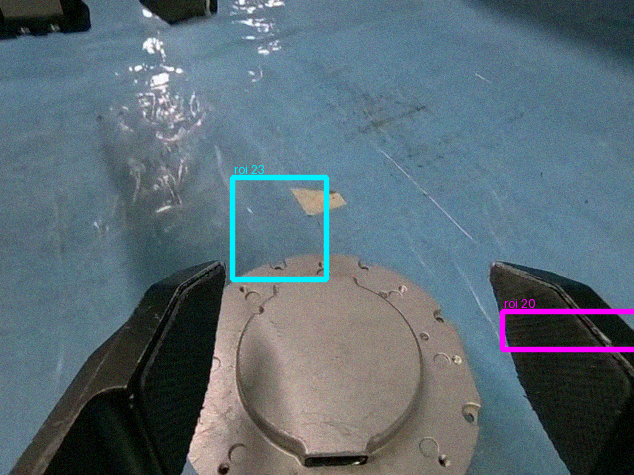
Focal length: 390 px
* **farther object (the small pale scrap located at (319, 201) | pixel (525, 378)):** small pale scrap located at (319, 201)
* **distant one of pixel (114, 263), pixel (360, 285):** pixel (114, 263)
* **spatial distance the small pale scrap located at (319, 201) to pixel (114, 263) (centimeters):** 12
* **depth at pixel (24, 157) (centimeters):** 30
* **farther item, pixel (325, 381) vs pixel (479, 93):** pixel (479, 93)
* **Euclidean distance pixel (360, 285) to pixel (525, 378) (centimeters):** 6
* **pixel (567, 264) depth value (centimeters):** 20
